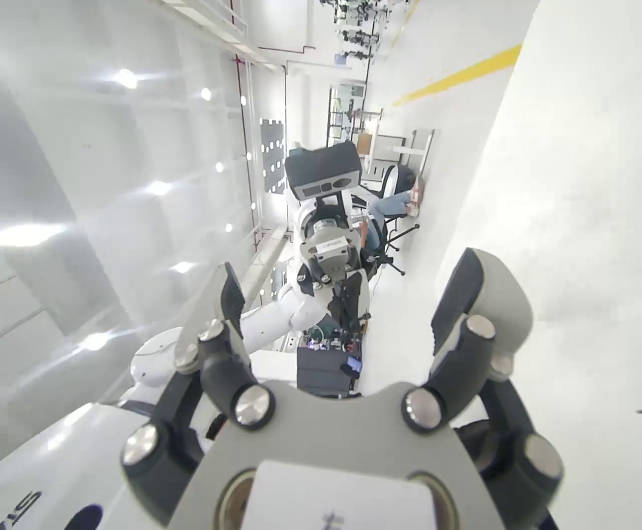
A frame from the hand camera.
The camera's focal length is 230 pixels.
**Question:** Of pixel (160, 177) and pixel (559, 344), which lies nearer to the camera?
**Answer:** Looks like pixel (559, 344).

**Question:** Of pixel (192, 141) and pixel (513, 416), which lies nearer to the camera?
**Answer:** Looks like pixel (513, 416).

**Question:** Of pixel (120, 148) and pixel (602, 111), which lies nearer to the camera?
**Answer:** Looks like pixel (602, 111).

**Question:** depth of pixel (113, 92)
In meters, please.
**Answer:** Pixel (113, 92) sits about 3.66 m away.

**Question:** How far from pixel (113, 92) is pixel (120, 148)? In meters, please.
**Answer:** ~0.87 m

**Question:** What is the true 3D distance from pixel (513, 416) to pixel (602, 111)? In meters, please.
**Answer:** Just about 0.35 m.

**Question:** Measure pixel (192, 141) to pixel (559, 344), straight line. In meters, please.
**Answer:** Close to 6.63 m.

